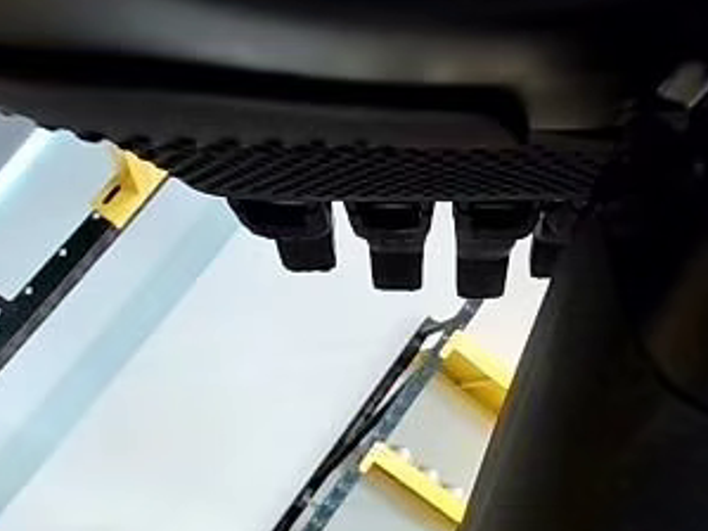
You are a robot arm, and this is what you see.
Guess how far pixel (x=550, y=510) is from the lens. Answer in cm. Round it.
About 7 centimeters
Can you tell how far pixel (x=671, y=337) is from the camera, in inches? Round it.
About 2 inches
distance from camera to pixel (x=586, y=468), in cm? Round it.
About 6 centimeters
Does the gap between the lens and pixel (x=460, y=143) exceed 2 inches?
Yes
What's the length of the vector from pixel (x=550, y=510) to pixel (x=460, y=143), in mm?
About 37 millimeters
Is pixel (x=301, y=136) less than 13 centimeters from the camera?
Yes
